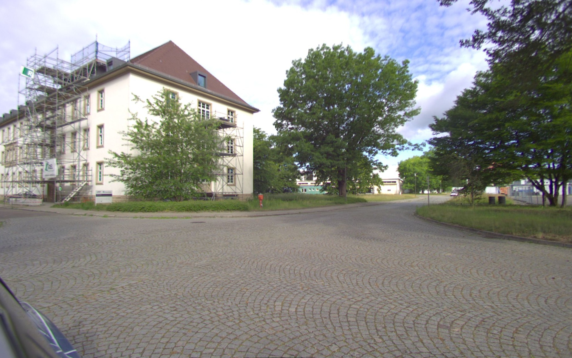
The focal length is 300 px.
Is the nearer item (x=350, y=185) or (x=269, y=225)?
(x=269, y=225)

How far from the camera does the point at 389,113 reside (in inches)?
1308

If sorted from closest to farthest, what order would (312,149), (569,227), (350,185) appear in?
(569,227) → (312,149) → (350,185)

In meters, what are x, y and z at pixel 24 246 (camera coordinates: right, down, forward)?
(-6.73, 1.75, 7.78)

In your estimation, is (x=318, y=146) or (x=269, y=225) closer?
(x=269, y=225)

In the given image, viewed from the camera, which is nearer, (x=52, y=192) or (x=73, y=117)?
(x=73, y=117)

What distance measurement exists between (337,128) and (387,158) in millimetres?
11570

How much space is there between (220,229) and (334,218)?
7.01 metres

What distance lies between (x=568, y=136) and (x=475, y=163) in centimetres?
487

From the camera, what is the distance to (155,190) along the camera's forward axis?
2421 cm

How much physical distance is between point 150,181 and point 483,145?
27060mm

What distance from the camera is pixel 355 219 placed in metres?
16.0

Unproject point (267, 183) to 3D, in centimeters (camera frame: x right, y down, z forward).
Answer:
(-247, 89, 5090)

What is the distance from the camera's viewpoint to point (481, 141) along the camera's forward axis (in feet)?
71.5

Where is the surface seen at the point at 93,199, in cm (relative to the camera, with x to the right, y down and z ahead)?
(-1842, 201, 2914)

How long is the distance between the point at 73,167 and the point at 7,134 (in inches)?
998

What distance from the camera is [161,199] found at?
2488 cm

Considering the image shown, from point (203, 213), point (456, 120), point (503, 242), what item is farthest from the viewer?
point (456, 120)

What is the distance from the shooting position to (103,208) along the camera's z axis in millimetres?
22692

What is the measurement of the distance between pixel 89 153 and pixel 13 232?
21.5 m

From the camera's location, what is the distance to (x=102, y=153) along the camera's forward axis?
93.6ft

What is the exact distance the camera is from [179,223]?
580 inches

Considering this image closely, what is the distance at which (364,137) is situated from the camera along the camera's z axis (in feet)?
110
